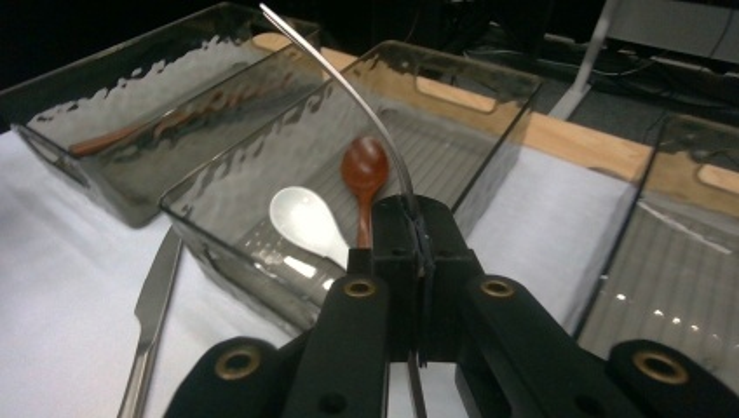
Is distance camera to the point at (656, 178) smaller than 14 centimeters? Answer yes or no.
no
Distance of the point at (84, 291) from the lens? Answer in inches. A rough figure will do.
about 11 inches
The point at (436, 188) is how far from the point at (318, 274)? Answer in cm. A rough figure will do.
about 13 centimeters
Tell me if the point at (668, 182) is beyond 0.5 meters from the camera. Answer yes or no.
no
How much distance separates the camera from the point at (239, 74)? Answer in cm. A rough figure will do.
about 33 centimeters
